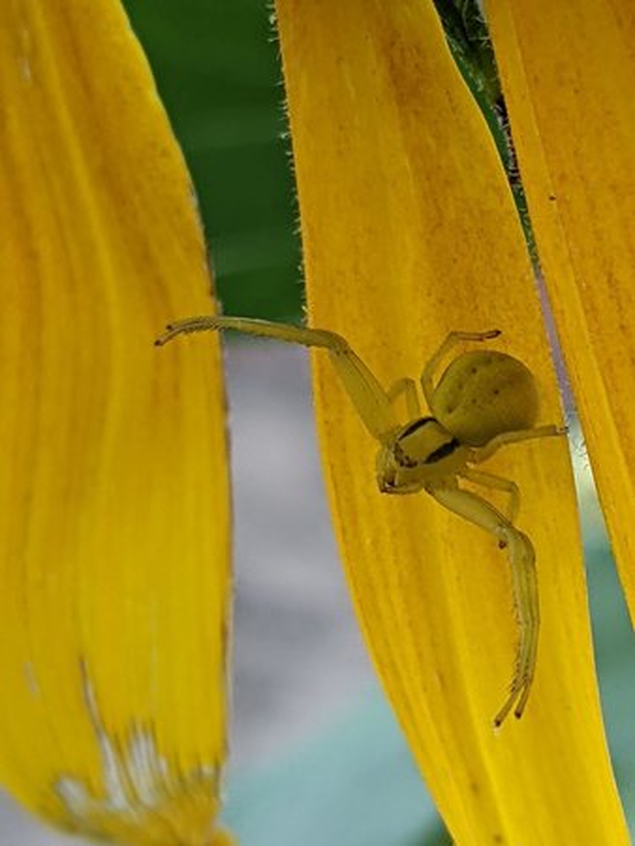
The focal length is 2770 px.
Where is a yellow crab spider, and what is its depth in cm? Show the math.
Pixel: (442, 446)
Opposite edges: (247, 318), (536, 653)
Size in pixels = sqrt((536 - 247)**2 + (653 - 318)**2) = 442 px
Real size ~ 1.9 cm
Depth = focal length * real size / size in pixels = 2770 * 1.9 / 442 = 11.9 cm
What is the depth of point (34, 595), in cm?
12.0
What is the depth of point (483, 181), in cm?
11.8
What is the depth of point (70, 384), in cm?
12.0
